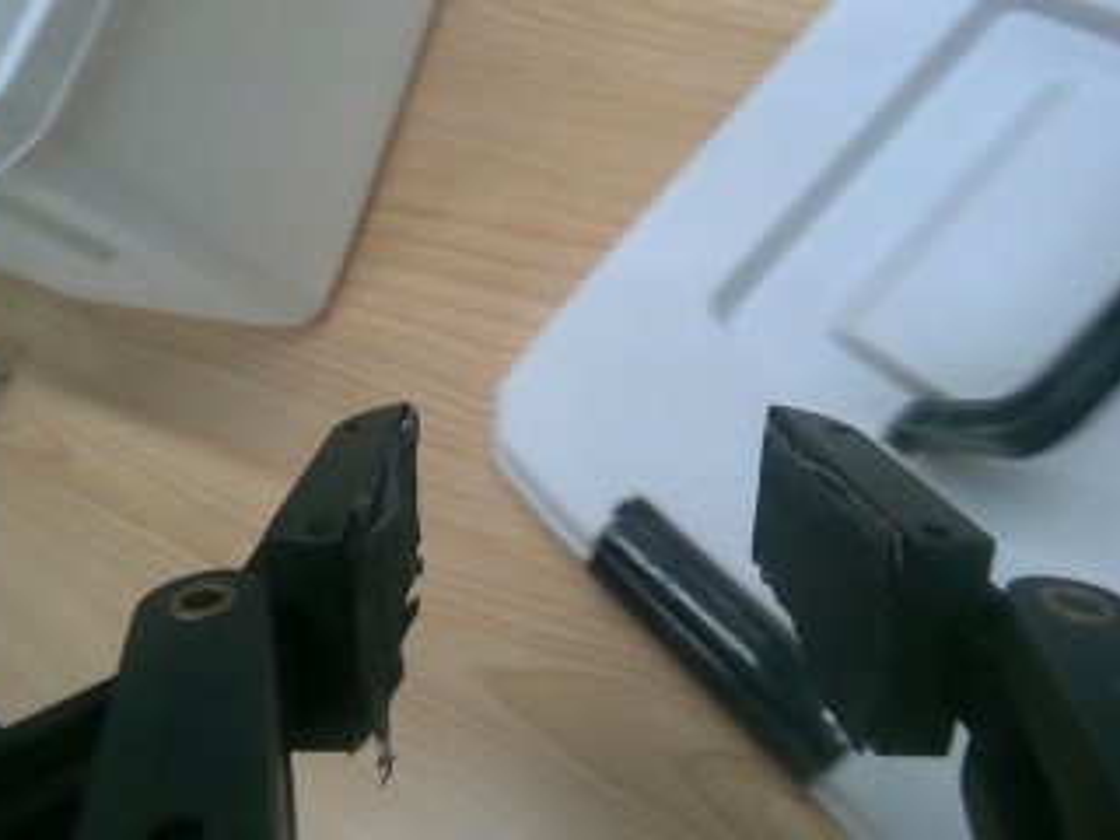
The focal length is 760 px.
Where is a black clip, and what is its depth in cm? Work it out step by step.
Position in the image: (694, 614)
Endpoints: (613, 522), (839, 757)
Size in the image = √((839 - 613)² + (757 - 522)²) = 326 px
Physical size ≈ 6.7 cm
Distance from the camera = focal length · physical size / size in the image = 760 · 6.7 / 326 = 15.6 cm
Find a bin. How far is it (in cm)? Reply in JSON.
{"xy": [183, 159], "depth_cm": 20.6}
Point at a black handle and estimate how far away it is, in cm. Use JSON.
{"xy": [1114, 334], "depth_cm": 11.8}
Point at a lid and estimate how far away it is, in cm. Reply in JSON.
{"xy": [838, 229], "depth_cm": 18.5}
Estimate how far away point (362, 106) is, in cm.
26.6
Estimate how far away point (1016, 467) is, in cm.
15.4
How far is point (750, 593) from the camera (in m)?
0.166
